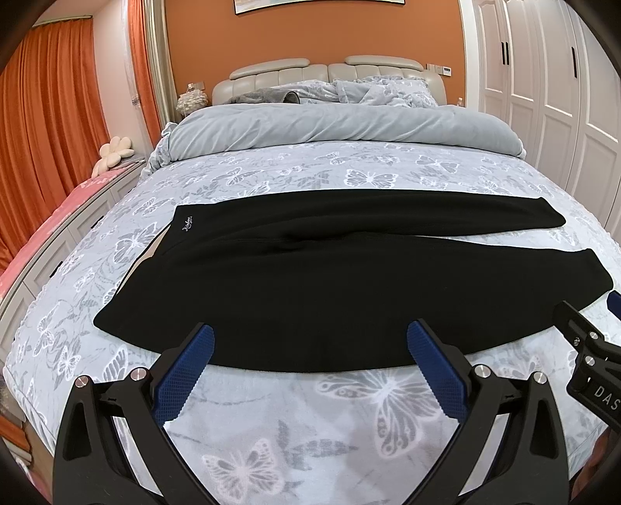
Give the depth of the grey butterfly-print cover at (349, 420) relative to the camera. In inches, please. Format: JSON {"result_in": 6.7}
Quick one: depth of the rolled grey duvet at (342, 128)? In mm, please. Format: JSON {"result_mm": 838}
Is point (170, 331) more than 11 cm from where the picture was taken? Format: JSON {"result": true}
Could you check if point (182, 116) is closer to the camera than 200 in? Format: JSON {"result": true}
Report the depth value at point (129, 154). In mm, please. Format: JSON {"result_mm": 1551}
